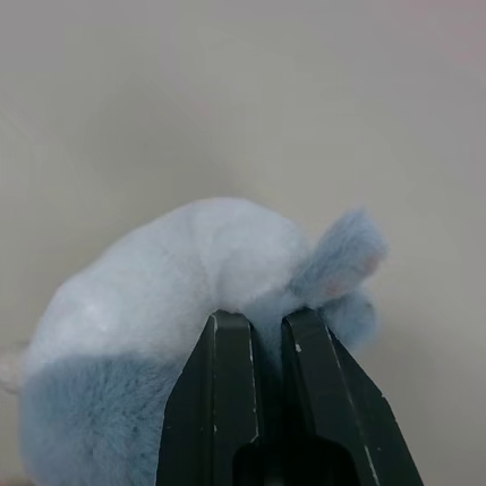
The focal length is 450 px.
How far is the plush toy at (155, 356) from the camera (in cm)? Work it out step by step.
True size ≈ 8.1 cm
Edges: (23, 460), (306, 239)
Apparent size = √((306 − 23)² + (460 − 239)²) = 359 px
Depth = focal length × true size / apparent size = 450 × 8.1 / 359 = 10.2 cm
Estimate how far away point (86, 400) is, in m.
0.096
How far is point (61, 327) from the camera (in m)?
0.102
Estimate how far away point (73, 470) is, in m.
0.094
